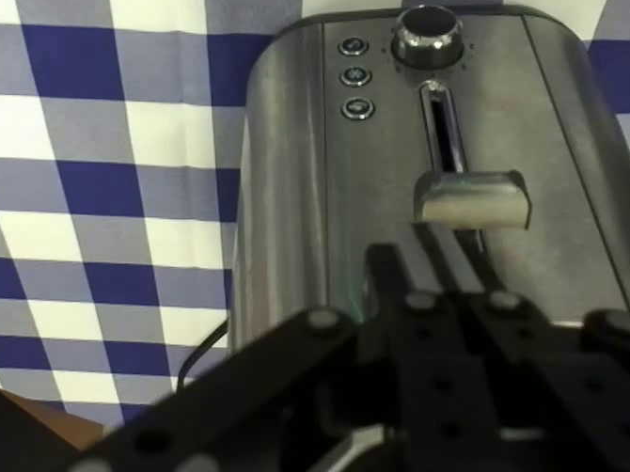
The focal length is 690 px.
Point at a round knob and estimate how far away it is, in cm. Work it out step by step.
Location: (426, 46)
Edges: (394, 37), (462, 37)
Apparent size = 462 - 394 = 68 px
Physical size: about 2.5 cm
Distance = focal length * physical size / apparent size = 690 * 2.5 / 68 = 25.4 cm
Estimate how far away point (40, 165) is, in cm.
38.7
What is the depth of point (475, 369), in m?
0.102
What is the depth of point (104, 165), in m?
0.385
